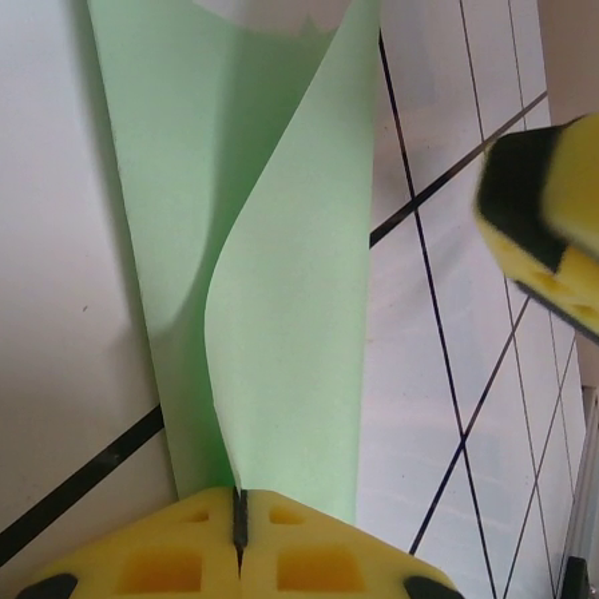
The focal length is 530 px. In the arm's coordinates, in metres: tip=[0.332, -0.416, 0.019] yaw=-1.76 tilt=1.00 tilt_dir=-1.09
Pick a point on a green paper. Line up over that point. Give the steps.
Green paper: pixel (242, 127)
Where the gripper would land: (202, 508)
Gap right in the picture: about 0.005 m
Gap up in the picture: about 0.074 m
Picture right, in the arm's axes = (cos(yaw), sin(yaw)) = (cos(-1.76), sin(-1.76)) = (-0.188, -0.982)
Picture up, in the arm's axes = (-sin(yaw), cos(yaw)) = (0.982, -0.188)
Move = gap right * picture right + gap up * picture up = 0.005 * (-0.188, -0.982) + 0.074 * (0.982, -0.188) = (0.072, -0.019) m
New position = tip + move = (0.332, -0.416) + (0.072, -0.019) = (0.404, -0.435) m
Length of the move = sqrt(0.072^2 + (-0.019)^2) = 0.074 m
Lined up before moving (within 0.02 m)? 0.074 >= 0.02, so no
